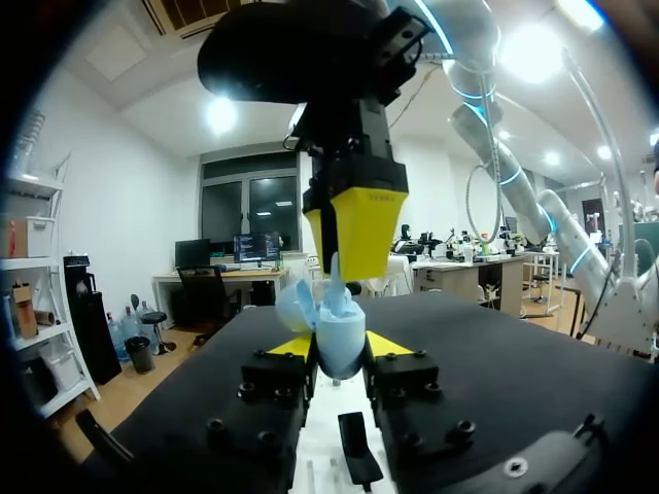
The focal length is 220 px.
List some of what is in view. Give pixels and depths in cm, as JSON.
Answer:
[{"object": "case", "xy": [340, 331], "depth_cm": 11.1}]

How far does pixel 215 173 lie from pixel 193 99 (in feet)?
5.04

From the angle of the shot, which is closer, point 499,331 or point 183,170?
point 499,331

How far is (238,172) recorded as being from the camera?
280.2 cm

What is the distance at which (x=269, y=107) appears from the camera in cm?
185.8

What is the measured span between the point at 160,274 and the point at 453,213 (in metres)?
3.92

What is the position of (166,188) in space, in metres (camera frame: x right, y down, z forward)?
(-2.242, -0.812, 2.058)

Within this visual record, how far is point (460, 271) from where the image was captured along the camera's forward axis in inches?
58.55

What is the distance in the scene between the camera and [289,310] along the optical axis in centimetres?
11.5

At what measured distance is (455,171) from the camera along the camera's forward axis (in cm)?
281.7

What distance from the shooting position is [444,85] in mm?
1504

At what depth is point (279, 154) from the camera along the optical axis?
2.85 meters

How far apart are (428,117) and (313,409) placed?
9.646 feet

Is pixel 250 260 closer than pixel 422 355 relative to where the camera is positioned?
No

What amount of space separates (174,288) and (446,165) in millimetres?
4125

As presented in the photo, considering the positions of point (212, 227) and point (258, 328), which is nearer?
point (258, 328)

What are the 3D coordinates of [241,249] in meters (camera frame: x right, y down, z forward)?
(-1.083, -0.021, 2.231)

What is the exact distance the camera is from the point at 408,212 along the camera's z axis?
2.75 m
